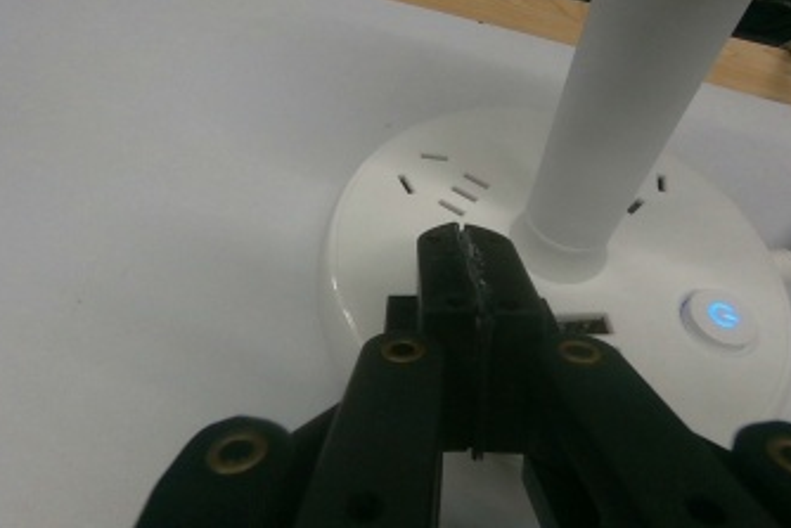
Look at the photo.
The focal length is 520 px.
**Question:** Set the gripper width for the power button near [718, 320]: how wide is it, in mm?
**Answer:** 17 millimetres

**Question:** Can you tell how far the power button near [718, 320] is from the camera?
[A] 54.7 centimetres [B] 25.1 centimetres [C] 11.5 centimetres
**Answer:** C

